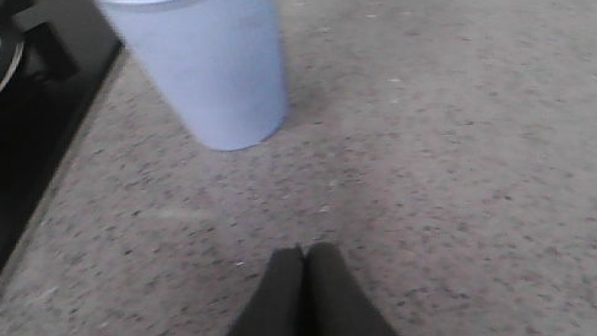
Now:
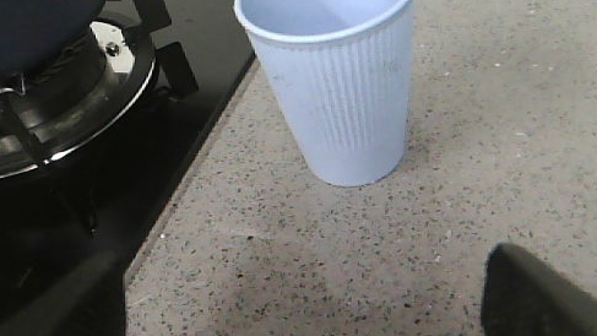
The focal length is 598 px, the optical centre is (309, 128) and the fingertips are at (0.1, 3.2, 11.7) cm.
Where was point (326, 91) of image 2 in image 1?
[189, 53]
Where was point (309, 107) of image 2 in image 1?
[176, 71]
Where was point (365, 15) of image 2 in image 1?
out of view
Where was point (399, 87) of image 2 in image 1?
[266, 43]
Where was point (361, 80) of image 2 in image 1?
[222, 38]
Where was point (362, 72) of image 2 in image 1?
[222, 30]
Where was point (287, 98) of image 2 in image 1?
[152, 65]
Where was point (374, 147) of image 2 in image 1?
[253, 107]
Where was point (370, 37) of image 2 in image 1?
out of view
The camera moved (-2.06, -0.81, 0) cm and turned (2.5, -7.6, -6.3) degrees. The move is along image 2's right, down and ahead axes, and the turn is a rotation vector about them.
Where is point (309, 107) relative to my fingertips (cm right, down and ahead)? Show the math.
Same point in image 1: (176, 71)
Lens distortion: small
Corrected for the turn = (176, 71) rotated by (-2.5, 7.6, 6.3) degrees = (263, 88)
Parallax in x = 263 − 309 = -46 px
Pixels from centre = 263 − 309 = -46 px
Depth = (focal length × move right − pixels from centre × move ahead) / parallax = (598 × (-2.06) − (-46) × 0) / (-46) = (-1231.88 − 0) / (-46) = -1231.88 / (-46) = 26.8 cm
Right of the camera = (x − centre x) × depth / focal length = (309 − 309) × 26.8 / 598 = 0.0 cm
Down from the camera = (y − centre y) × depth / focal length = (107 − 128) × 26.8 / 598 = -0.9 cm
From the fingertips = (right, down, depth) − fingertips = (0.0, -0.9, 26.8) − (0.1, 3.2, 11.7) = (-0.1, -4.1, 15.1) cm
If I closed now, would that point be between the fingertips? no
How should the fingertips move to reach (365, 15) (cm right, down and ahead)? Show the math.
Same point in image 1: out of view, so can't triangulate
Depth ≈ 30.6 cm
Right of the camera = (x − centre x) × depth / focal length = (365 − 309) × 30.6 / 598 = 2.9 cm
Down from the camera = (y − centre y) × depth / focal length = (15 − 128) × 30.6 / 598 = -5.8 cm
From the fingertips = (right, down, depth) − fingertips = (2.9, -5.8, 30.6) − (0.1, 3.2, 11.7) = (2.8, -9.0, 18.9) cm
If I closed now, would that point be between the fingertips? no
